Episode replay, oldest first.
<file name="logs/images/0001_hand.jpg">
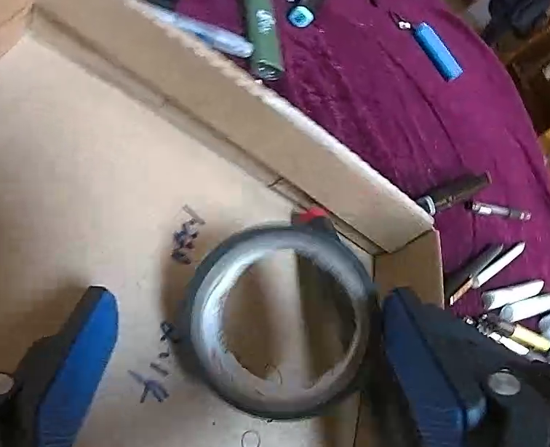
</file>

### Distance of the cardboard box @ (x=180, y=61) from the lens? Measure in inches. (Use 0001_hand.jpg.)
6.0 inches

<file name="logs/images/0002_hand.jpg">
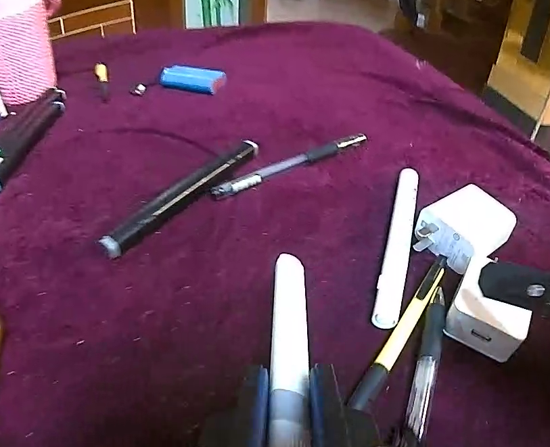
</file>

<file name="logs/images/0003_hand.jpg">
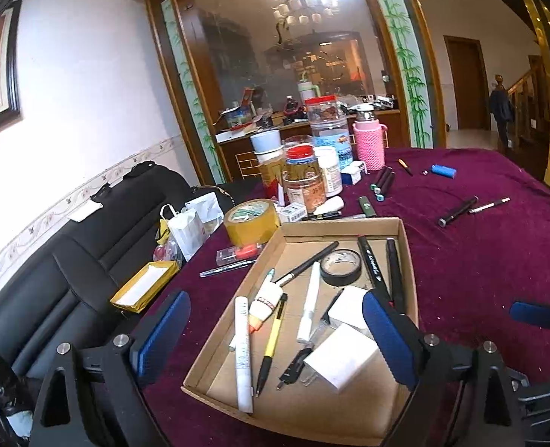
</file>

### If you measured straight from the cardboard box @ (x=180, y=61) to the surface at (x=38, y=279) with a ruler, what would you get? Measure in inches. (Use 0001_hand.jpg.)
3.6 inches

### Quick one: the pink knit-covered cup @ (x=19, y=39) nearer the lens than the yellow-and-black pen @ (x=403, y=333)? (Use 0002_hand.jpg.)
no

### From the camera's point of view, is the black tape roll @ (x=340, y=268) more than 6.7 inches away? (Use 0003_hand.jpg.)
yes

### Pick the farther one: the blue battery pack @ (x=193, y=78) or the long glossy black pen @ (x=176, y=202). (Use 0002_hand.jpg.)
the blue battery pack

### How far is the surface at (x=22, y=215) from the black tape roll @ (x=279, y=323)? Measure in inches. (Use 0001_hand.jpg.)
3.8 inches

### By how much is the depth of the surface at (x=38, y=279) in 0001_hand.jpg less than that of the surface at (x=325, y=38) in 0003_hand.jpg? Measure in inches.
37.3 inches

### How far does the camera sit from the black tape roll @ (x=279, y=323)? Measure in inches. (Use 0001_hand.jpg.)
6.5 inches

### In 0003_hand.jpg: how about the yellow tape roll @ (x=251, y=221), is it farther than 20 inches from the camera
no

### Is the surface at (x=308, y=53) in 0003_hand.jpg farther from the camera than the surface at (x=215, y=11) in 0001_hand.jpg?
yes

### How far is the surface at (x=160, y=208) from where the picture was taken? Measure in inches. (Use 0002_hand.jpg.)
10.4 inches

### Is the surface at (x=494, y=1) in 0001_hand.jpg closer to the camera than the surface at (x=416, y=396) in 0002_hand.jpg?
no

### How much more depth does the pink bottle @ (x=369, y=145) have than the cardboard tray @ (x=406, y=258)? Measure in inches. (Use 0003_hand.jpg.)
12.2 inches

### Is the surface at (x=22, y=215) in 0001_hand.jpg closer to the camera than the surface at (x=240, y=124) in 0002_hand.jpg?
yes

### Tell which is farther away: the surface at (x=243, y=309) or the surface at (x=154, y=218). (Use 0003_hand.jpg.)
the surface at (x=154, y=218)

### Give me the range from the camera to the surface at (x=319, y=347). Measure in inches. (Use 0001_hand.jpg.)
6.7 inches

